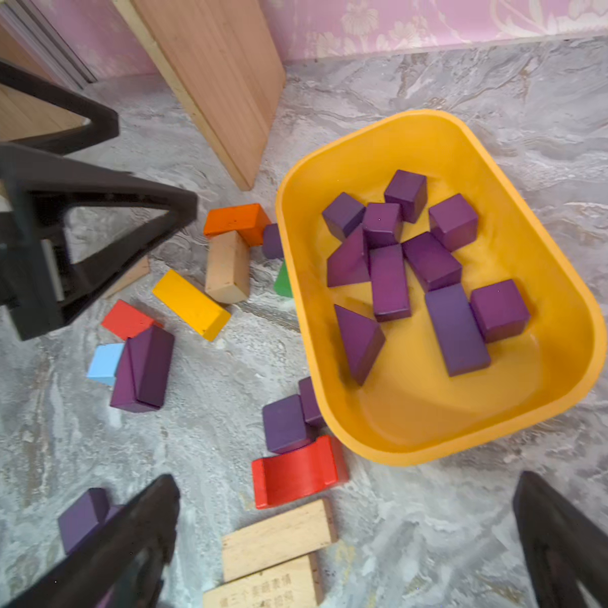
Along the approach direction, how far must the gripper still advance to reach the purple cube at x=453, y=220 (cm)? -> 21 centimeters
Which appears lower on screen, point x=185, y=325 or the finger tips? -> the finger tips
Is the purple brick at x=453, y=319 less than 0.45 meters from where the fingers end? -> yes
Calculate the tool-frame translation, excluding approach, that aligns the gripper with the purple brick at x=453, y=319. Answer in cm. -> right by 8 centimeters, down by 4 centimeters
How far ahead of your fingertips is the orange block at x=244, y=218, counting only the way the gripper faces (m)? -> 0.27 meters
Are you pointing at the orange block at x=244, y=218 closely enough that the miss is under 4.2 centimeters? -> no
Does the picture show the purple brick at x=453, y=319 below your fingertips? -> no
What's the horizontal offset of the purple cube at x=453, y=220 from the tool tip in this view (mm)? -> right by 87 millimeters
